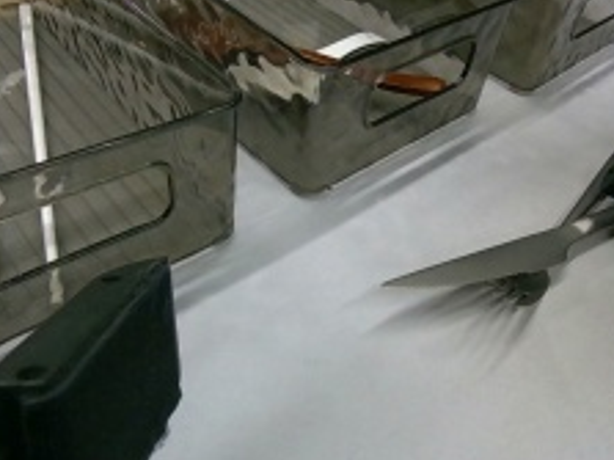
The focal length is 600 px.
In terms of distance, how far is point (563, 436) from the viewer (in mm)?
228

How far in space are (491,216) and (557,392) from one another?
104 mm

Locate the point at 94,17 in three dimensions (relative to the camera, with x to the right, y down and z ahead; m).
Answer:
(-0.108, -0.109, 0.320)

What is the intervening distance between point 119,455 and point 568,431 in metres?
0.205

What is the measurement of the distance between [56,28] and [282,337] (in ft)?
0.822

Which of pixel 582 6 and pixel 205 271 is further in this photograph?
pixel 582 6

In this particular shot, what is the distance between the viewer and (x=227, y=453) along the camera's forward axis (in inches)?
8.46

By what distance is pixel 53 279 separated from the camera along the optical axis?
230 mm

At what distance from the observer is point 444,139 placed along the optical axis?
1.166 feet

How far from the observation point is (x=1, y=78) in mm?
353

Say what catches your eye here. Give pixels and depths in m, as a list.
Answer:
- fork (502, 254): 0.271 m

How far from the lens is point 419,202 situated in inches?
12.42

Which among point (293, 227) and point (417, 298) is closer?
point (417, 298)

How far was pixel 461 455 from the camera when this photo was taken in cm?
22.0

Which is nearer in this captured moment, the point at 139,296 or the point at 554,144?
the point at 139,296

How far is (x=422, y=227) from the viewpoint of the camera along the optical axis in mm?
303

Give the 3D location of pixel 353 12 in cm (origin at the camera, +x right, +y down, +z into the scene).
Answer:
(3.5, -15.8, 43.7)

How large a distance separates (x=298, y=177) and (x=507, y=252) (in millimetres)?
109
